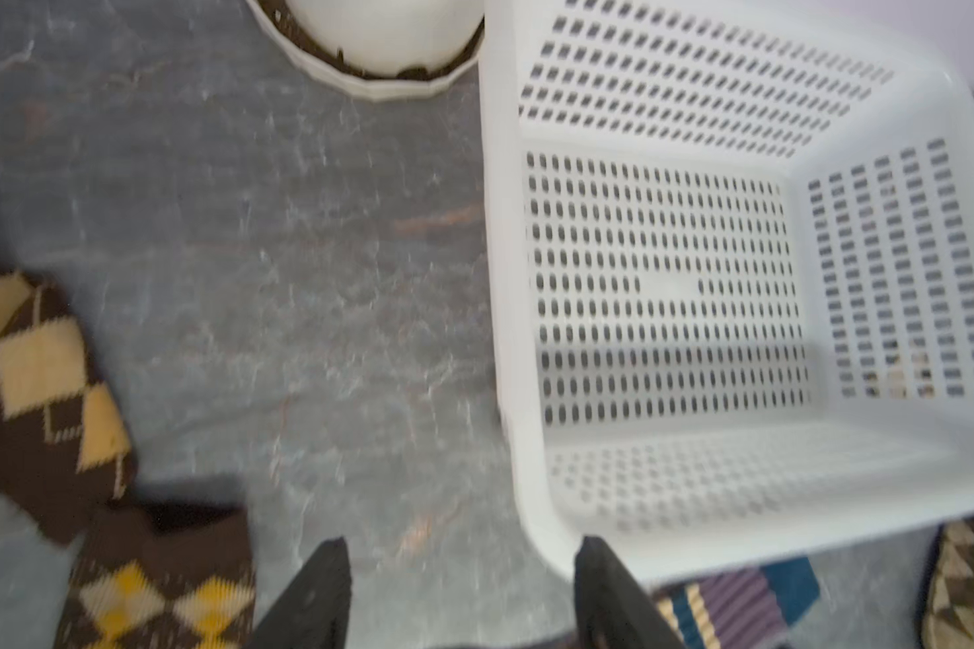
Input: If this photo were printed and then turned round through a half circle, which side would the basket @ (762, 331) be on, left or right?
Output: left
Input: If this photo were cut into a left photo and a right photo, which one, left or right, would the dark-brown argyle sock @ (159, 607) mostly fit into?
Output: left
